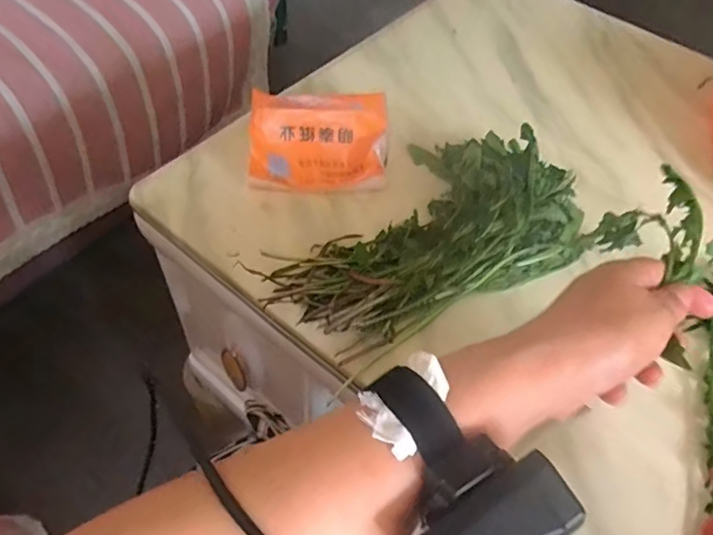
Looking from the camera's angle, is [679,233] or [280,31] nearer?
[679,233]

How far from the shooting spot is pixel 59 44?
3.830 feet

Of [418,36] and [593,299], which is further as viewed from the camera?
[418,36]

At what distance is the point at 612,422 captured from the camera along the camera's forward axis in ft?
1.315

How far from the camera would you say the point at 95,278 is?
1.072 meters

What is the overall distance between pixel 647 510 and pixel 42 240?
90.6cm

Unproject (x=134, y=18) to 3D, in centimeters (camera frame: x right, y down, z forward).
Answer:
(-34.9, -39.1, 86.5)

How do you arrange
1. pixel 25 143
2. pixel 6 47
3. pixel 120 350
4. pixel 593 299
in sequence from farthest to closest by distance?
pixel 120 350 → pixel 6 47 → pixel 25 143 → pixel 593 299

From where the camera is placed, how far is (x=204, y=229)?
1.566 feet

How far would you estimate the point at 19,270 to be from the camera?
897 mm

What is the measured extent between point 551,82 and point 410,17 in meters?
0.198

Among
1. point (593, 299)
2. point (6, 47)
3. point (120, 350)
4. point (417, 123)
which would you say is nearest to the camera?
point (593, 299)

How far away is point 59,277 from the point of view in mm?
1000

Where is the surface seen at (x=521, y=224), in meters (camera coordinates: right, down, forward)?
(0.136, -0.035, 0.455)

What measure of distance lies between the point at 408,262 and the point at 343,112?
0.546ft

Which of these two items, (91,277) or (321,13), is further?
(321,13)

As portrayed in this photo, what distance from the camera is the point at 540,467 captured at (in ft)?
0.741

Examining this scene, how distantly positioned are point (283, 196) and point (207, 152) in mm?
98

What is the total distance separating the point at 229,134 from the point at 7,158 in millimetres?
568

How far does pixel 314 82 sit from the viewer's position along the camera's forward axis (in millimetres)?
611

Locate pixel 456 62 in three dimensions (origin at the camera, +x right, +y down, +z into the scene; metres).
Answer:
(0.117, -0.241, 0.648)

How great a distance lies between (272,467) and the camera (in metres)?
0.236

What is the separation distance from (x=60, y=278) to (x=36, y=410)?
0.270 meters
